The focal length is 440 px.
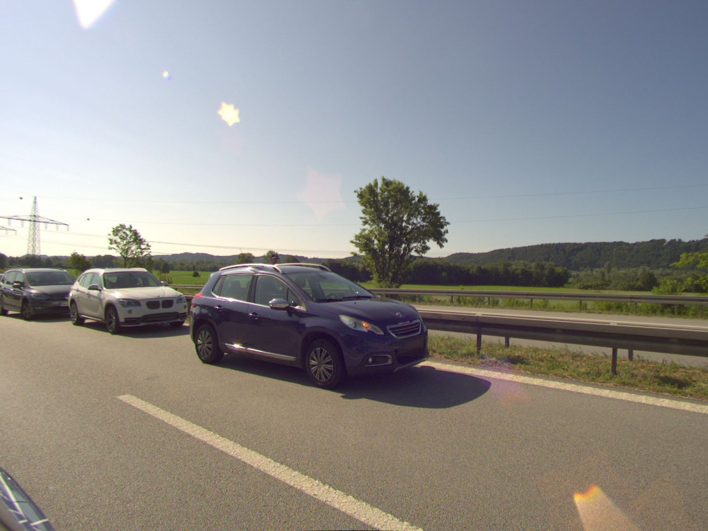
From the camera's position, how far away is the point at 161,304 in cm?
1078

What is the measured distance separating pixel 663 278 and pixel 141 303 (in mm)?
20267

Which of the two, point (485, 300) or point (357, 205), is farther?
point (357, 205)

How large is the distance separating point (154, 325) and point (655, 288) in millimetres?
19464

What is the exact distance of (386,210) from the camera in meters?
29.4

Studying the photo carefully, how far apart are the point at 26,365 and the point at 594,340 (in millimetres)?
8501

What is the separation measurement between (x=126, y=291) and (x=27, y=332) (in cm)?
281

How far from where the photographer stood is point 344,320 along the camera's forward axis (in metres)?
5.33

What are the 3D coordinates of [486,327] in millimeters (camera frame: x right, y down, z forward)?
(2047, 938, 6848)

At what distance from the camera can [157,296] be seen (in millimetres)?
10783

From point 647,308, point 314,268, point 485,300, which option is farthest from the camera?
point 485,300

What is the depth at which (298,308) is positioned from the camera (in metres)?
5.71

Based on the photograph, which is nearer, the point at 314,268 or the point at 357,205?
the point at 314,268

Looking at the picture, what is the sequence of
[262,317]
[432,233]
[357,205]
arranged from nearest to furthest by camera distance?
1. [262,317]
2. [432,233]
3. [357,205]

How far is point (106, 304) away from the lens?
10674 mm

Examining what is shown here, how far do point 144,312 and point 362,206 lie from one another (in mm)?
22712

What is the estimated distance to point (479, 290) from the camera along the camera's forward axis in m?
24.6

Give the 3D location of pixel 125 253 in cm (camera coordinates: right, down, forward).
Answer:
(-3289, -164, 6342)

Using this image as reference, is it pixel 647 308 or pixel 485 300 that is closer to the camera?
pixel 647 308

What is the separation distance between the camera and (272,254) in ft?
31.7

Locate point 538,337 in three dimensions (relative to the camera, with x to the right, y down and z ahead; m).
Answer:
(2.64, 1.00, 6.31)

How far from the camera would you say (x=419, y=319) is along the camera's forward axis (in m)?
5.88

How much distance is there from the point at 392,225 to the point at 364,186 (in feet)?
10.6
